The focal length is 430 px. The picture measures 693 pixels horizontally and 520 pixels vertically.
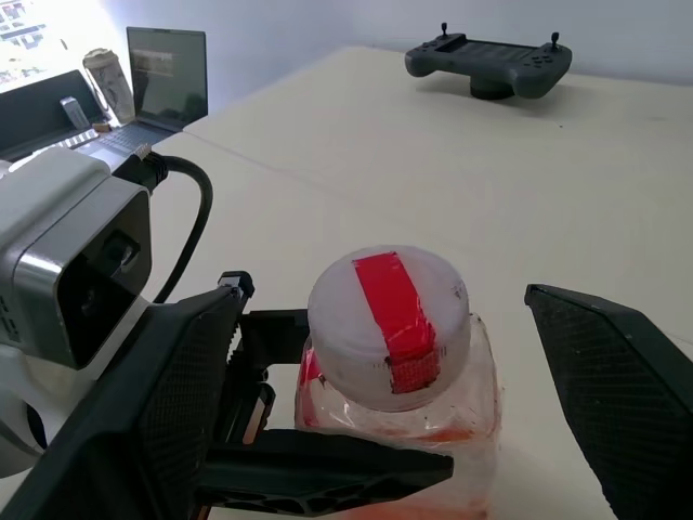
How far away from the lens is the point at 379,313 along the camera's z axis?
0.09 meters

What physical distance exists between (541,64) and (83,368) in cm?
52.9

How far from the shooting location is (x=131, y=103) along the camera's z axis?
112.7 centimetres

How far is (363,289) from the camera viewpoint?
0.09m

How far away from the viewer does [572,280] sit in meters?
0.30

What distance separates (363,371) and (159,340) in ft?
0.13

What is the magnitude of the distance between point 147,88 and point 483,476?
1174 millimetres

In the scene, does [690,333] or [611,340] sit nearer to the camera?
[611,340]

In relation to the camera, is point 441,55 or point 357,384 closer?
point 357,384

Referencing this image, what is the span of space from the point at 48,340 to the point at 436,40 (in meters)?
0.62

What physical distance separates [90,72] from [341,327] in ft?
4.12

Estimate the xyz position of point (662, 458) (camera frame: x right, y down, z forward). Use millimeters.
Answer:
(47, 29, 61)

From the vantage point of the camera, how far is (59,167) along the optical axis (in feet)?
0.34

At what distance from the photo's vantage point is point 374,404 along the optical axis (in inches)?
3.84

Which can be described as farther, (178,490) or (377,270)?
(377,270)

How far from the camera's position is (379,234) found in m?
0.39

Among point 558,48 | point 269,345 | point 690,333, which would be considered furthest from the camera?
point 558,48

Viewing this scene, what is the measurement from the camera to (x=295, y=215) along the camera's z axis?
43.1cm

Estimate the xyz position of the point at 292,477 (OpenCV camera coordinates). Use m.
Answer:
(-0.012, 0.055, 0.108)

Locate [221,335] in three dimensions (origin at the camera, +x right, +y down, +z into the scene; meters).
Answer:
(-0.024, 0.015, 0.087)

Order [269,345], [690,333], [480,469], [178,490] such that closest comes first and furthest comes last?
[178,490], [480,469], [269,345], [690,333]

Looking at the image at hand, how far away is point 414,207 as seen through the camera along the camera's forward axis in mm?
408

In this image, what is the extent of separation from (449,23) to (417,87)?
137mm
